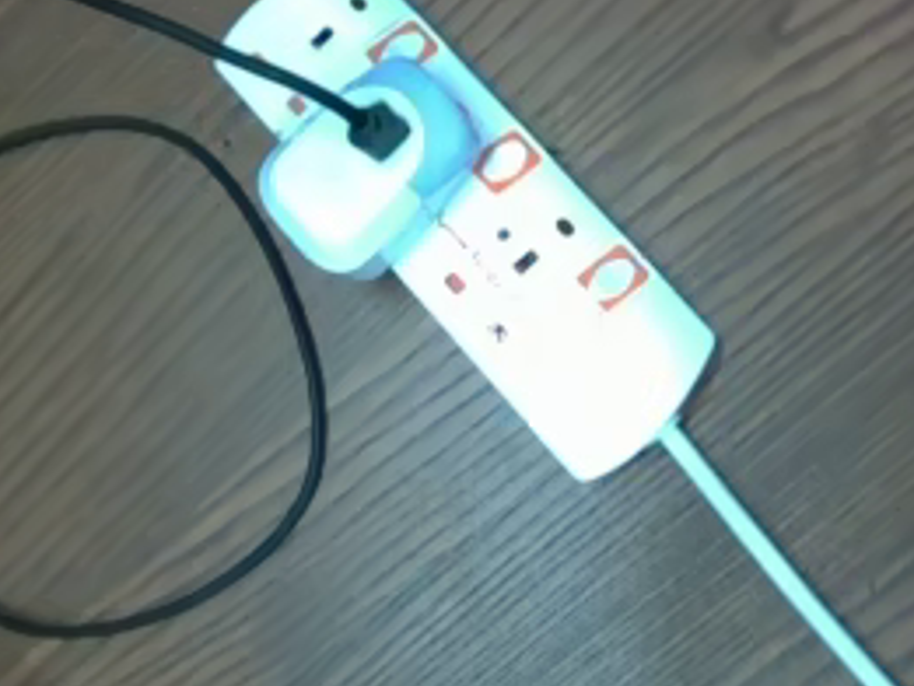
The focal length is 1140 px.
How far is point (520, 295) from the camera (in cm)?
38.1
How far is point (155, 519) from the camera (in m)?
0.441
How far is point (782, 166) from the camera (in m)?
0.386
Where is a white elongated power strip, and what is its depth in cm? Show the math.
Position in the image: (523, 267)
Edge pixels: (557, 452), (703, 321)
Size in the image = √((703 - 557)² + (452 - 321)²) = 196 px
Actual size ≈ 6.4 cm
Depth = focal length × actual size / size in the image = 1140 × 6.4 / 196 = 37.2 cm
